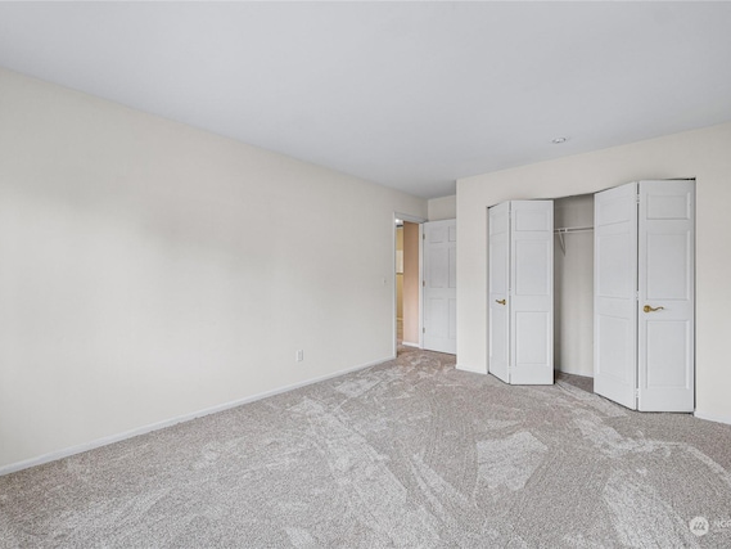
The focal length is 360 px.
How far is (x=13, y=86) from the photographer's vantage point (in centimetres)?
231

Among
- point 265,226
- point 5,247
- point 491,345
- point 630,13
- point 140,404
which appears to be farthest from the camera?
point 491,345

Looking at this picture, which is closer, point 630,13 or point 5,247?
point 630,13

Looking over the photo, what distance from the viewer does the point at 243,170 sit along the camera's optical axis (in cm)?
349

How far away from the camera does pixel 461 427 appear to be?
9.53 feet

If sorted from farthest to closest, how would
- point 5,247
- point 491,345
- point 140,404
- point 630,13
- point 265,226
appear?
1. point 491,345
2. point 265,226
3. point 140,404
4. point 5,247
5. point 630,13

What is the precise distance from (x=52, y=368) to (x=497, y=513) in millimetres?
2913

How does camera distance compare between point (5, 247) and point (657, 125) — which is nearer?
point (5, 247)

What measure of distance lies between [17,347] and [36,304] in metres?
0.29

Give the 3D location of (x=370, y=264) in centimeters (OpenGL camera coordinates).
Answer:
(8, 14, -488)

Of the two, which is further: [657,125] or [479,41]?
[657,125]

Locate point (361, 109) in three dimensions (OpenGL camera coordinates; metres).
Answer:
(-0.03, 1.27, -2.76)

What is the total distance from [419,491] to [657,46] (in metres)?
2.84

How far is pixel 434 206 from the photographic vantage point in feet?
19.2

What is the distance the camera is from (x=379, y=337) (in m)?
5.01

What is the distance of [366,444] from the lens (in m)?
2.63

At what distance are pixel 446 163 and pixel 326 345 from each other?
8.30 feet

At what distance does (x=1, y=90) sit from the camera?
2.27 m

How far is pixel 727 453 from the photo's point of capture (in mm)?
2409

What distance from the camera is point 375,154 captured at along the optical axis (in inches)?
149

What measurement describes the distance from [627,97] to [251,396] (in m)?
4.01

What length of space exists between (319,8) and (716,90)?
8.97 feet

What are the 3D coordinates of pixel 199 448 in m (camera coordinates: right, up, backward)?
(-1.20, -1.26, -2.62)
